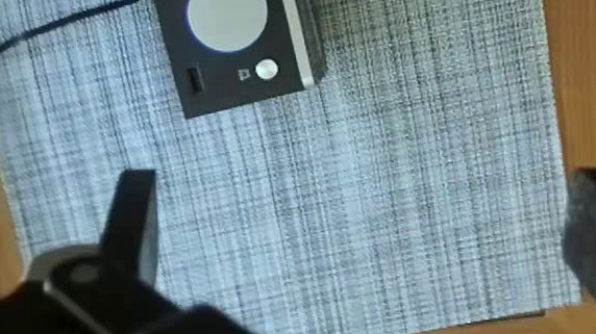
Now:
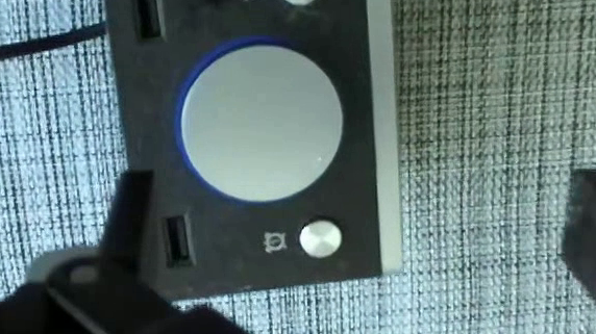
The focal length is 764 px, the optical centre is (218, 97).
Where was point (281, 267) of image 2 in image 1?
[249, 87]
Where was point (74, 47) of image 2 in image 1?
[130, 7]
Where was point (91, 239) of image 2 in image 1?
[154, 120]
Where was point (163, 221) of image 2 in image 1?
[185, 71]
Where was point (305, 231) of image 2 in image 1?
[258, 66]
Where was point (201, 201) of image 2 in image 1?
[203, 58]
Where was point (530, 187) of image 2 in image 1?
[408, 55]
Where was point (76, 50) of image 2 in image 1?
[132, 9]
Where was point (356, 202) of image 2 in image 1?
[282, 47]
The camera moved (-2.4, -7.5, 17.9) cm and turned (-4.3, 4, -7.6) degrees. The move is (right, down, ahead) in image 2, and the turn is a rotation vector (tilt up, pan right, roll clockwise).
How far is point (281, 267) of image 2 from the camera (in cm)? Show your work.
Match in image 1: (249, 87)
Lens distortion: small
Without the rotation = (249, 87) rotated by (4.3, -4, 7.6) degrees = (201, 30)
Disparity in y = 30 - 267 = -237 px
Pixels from centre = 30 - 97 = -67 px
Depth = (focal length * move down - pixels from centre * move ahead) / disparity = (764 * (-7.5) - (-67) * 17.9) / (-237) = (-5730 - (-1199.3)) / (-237) = -4530.7 / (-237) = 19.1 cm
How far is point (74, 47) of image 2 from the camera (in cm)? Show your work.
Match in image 1: (130, 7)
Lens distortion: small
Without the rotation = (130, 7) rotated by (4.3, -4, 7.6) degrees = (91, -68)
Disparity in y = -68 - 47 = -115 px
Pixels from centre = -68 - 97 = -165 px
Depth = (focal length * move down - pixels from centre * move ahead) / disparity = (764 * (-7.5) - (-165) * 17.9) / (-115) = (-5730 - (-2953.5)) / (-115) = -2776.5 / (-115) = 24.1 cm
